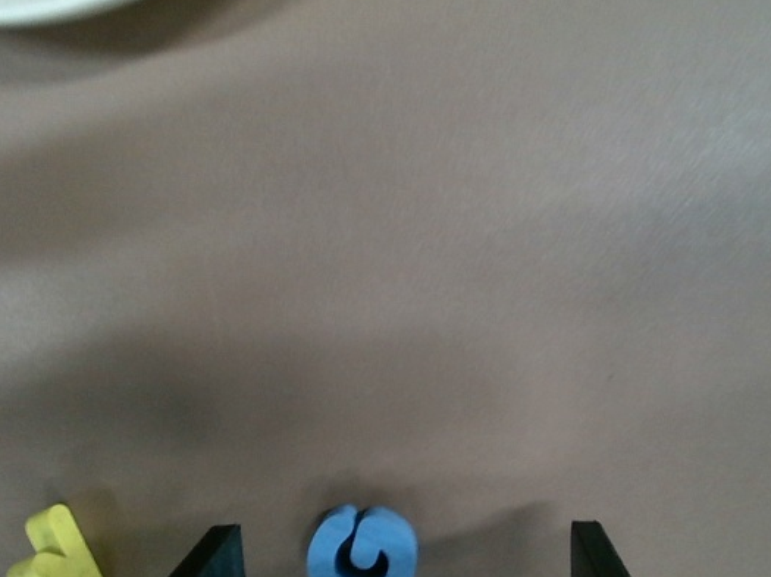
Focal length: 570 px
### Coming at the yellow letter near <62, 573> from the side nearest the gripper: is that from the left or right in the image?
right

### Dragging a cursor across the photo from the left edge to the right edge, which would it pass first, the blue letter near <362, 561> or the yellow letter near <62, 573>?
the yellow letter

